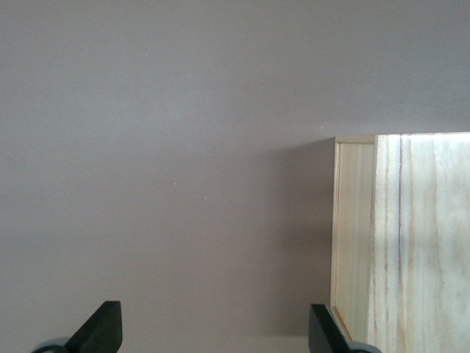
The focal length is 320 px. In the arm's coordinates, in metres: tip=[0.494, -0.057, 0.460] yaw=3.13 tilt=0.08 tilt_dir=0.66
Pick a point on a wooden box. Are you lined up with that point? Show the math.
Wooden box: pixel (415, 247)
Spot straight below the gripper: (246, 199)
Error right in the picture ≈ 0.224 m
Error up in the picture ≈ -0.036 m
Picture right, in the arm's axes = (cos(yaw), sin(yaw)) = (cos(3.13), sin(3.13)) = (-1.000, 0.012)
Picture up, in the arm's axes = (-sin(yaw), cos(yaw)) = (-0.012, -1.000)
Move = error right × picture right + error up × picture up = 0.224 × (-1.000, 0.012) + (-0.036) × (-0.012, -1.000) = (-0.224, 0.039) m
New position = tip + move = (0.494, -0.057) + (-0.224, 0.039) = (0.270, -0.018) m
Length of the move = √((-0.224)² + 0.039²) = 0.227 m
Lined up (within 0.02 m)? 0.227 ≥ 0.02, so no
